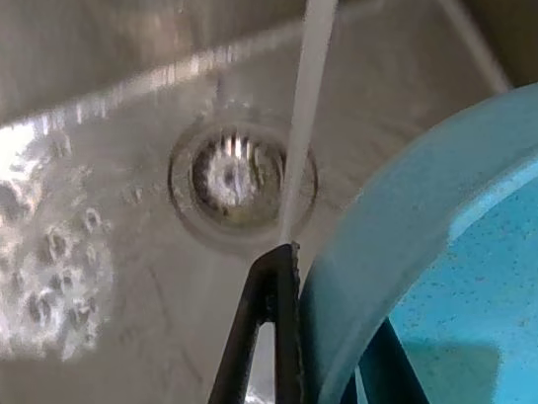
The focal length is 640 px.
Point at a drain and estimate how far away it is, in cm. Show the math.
Location: (225, 180)
Edges: (220, 246), (231, 116)
Apparent size = sqrt((231 - 220)^2 + (246 - 116)^2) = 130 px
Physical size: about 10.3 cm
Distance = focal length * physical size / apparent size = 640 * 10.3 / 130 = 50.7 cm
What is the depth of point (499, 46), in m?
0.495
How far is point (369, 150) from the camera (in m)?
0.491
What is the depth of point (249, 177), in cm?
49.1
